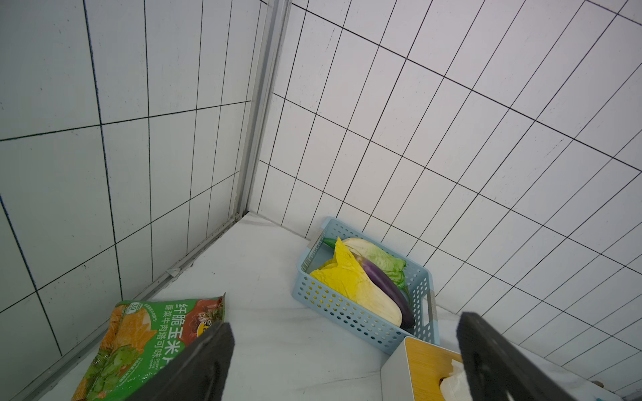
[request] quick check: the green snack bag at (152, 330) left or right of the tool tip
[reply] Left
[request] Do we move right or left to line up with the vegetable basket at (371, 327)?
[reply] Right
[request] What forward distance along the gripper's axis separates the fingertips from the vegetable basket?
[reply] Approx. 22 cm
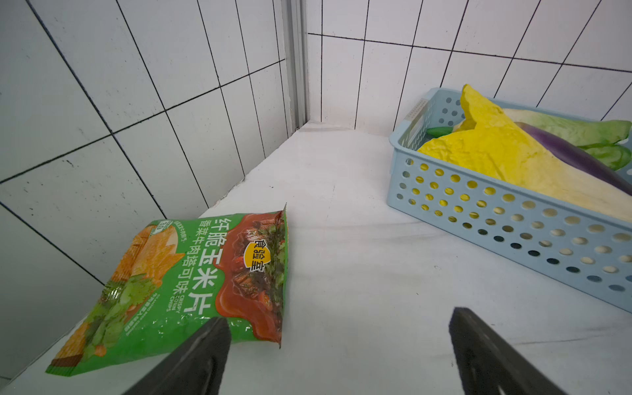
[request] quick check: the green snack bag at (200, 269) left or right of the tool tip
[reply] Left
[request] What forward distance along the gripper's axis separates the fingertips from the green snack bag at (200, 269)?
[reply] Approx. 7 cm
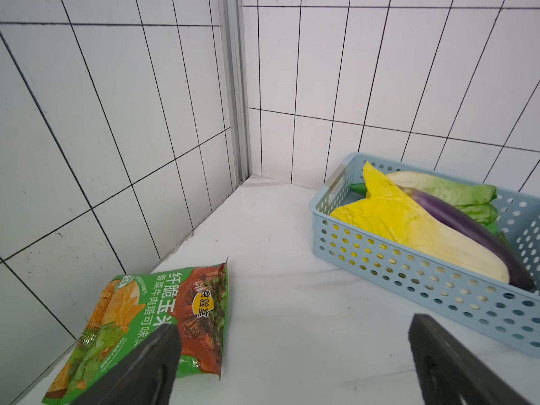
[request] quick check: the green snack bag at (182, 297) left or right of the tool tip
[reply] Left
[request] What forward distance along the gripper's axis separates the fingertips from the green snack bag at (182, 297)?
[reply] Approx. 11 cm
